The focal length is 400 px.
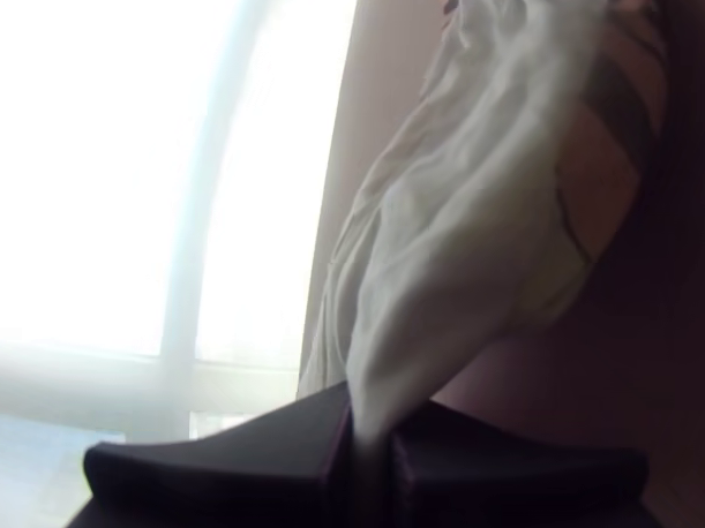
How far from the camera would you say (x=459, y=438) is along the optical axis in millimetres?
59

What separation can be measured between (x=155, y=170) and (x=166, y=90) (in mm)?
137

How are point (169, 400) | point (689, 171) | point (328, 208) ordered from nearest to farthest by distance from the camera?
point (689, 171)
point (328, 208)
point (169, 400)

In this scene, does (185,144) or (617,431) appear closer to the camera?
(617,431)

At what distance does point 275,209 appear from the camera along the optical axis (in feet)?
2.041

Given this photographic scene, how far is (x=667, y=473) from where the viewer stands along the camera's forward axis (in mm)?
98

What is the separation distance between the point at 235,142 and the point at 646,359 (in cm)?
61.0

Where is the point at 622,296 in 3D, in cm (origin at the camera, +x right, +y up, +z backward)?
(11.1, -1.2, -13.6)

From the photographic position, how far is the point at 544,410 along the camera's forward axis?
0.529ft

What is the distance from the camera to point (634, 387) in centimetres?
12.3

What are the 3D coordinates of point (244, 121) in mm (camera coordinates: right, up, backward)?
(-176, 233, -604)

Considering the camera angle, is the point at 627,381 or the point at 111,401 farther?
the point at 111,401

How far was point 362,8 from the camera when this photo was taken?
47.1cm

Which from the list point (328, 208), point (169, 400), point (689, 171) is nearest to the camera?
point (689, 171)

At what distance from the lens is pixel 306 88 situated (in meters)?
0.648

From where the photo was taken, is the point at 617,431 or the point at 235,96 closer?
the point at 617,431

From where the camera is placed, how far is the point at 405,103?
328mm

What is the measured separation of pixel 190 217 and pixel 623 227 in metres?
0.562

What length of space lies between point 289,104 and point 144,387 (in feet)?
1.687

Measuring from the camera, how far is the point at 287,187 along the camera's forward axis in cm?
63.2

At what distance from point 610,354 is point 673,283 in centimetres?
4.0

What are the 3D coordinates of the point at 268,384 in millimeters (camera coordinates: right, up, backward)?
(-136, -192, -608)

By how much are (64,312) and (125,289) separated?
0.355 ft
